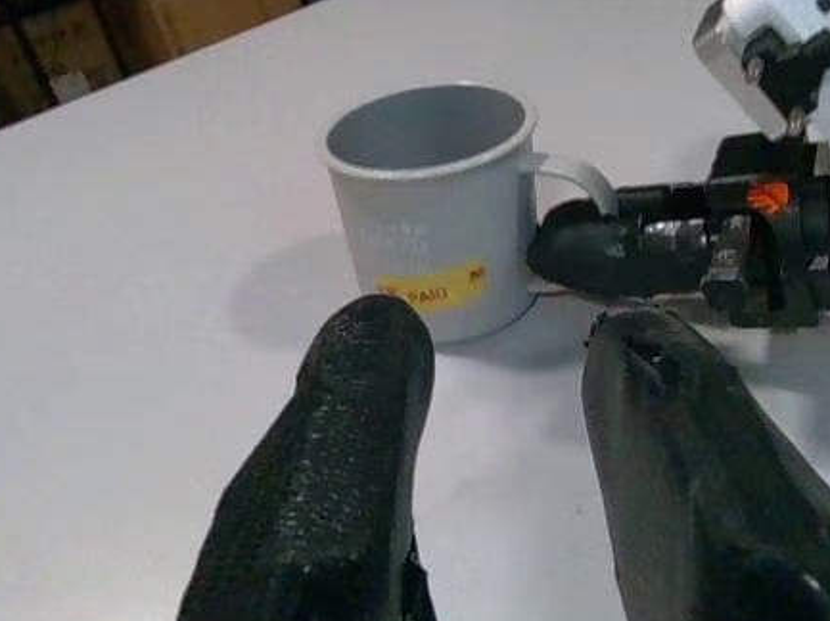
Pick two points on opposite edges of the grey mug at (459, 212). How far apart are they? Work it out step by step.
True span ≈ 10.2 cm
Opposite edges: (350, 109), (532, 280)
Apparent span = √((532 - 350)² + (280 - 109)²) = 250 px
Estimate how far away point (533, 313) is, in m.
0.33
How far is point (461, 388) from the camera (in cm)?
30.2
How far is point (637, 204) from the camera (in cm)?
28.7
